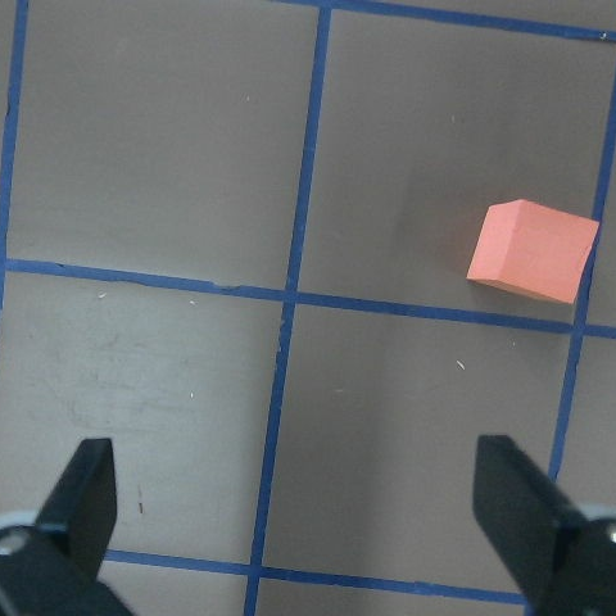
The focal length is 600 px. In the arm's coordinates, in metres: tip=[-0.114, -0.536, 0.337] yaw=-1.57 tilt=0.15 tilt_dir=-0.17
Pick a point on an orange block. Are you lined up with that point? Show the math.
Orange block: pixel (531, 250)
Where the gripper would land: (263, 330)
Gap right in the picture ≈ 0.191 m
Gap up in the picture ≈ 0.062 m
Picture right, in the arm's axes = (cos(yaw), sin(yaw)) = (cos(-1.57), sin(-1.57)) = (0.001, -1.000)
Picture up, in the arm's axes = (-sin(yaw), cos(yaw)) = (1.000, 0.001)
Move = gap right × picture right + gap up × picture up = 0.191 × (0.001, -1.000) + 0.062 × (1.000, 0.001) = (0.062, -0.191) m
New position = tip + move = (-0.114, -0.536) + (0.062, -0.191) = (-0.052, -0.727) m
Length of the move = √(0.062² + (-0.191)²) = 0.201 m
Lined up (within 0.02 m)? 0.201 ≥ 0.02, so no
